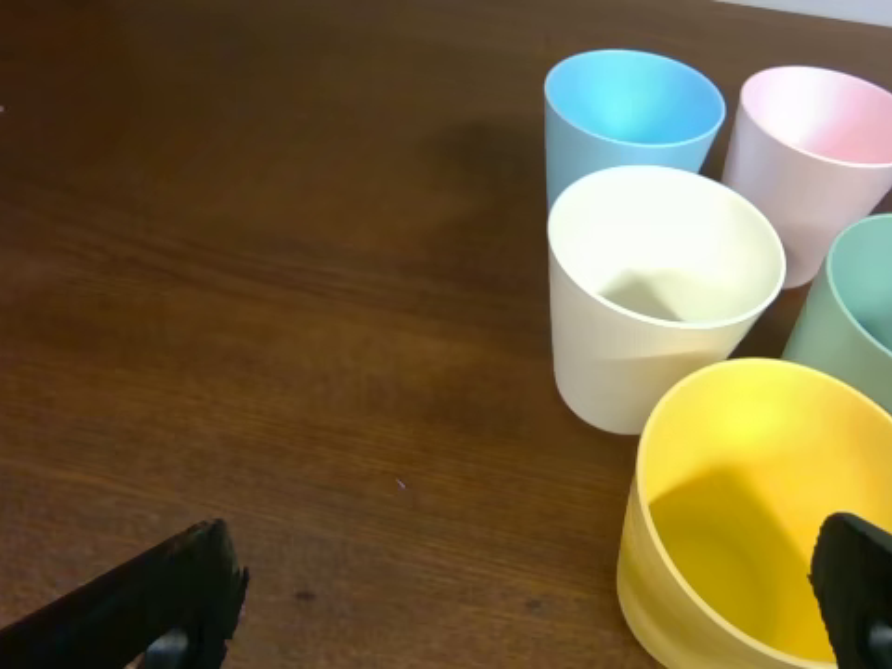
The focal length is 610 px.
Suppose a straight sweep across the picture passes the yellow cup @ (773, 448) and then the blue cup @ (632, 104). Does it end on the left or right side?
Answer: left
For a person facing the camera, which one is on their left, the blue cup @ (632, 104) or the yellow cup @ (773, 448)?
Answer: the yellow cup
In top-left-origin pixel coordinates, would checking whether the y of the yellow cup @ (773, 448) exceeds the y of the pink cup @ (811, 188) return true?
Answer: yes
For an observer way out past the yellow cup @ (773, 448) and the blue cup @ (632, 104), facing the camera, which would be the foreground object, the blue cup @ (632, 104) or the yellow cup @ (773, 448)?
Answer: the blue cup
